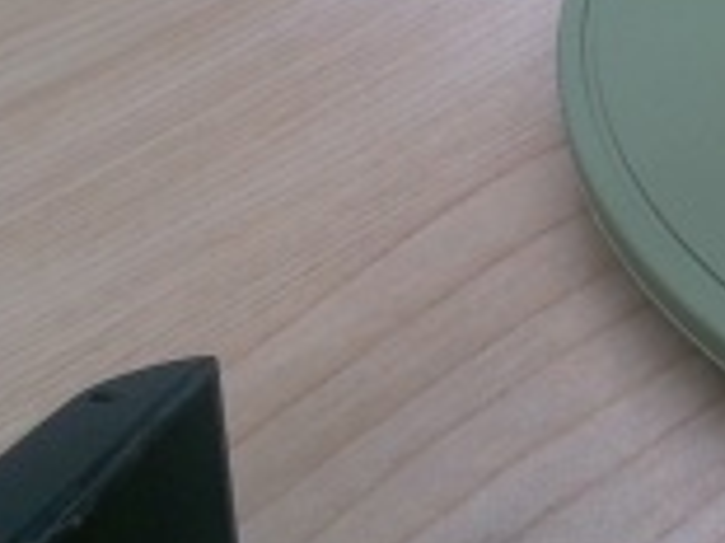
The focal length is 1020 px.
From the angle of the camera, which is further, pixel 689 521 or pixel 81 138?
pixel 81 138

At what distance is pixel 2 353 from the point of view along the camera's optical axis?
16.0 centimetres

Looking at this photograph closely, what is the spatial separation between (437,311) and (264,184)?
0.134 ft

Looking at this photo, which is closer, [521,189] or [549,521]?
[549,521]

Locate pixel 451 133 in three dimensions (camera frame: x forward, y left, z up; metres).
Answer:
(0.162, -0.015, 0.022)

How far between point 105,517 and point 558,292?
0.079 meters

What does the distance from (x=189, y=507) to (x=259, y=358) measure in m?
0.061

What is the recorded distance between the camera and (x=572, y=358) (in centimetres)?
13.0

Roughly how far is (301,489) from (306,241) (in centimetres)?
4.1

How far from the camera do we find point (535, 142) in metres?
0.156

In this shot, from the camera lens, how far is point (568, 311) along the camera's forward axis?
135 millimetres

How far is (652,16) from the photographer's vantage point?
0.447 feet

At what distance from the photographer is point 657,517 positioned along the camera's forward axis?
0.113 m

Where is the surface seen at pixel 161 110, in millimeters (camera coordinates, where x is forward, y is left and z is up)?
(186, 33, 27)

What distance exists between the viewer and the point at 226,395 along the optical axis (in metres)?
0.143

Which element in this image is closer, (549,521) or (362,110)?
(549,521)

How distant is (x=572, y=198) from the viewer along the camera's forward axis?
0.147 m

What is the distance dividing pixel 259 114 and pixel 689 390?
90 millimetres

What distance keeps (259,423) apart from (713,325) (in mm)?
65

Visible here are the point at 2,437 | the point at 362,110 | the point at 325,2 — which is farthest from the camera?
the point at 325,2

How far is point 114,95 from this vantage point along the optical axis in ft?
0.629

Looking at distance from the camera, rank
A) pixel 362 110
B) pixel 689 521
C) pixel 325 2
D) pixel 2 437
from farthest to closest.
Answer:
1. pixel 325 2
2. pixel 362 110
3. pixel 2 437
4. pixel 689 521

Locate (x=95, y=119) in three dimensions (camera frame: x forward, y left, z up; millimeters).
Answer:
(189, 44, 26)
